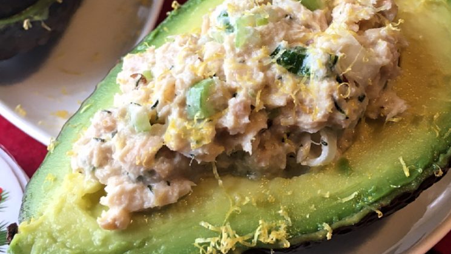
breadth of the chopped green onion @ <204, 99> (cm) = 0.8
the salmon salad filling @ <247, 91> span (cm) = 7.5
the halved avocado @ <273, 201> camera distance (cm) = 20.2
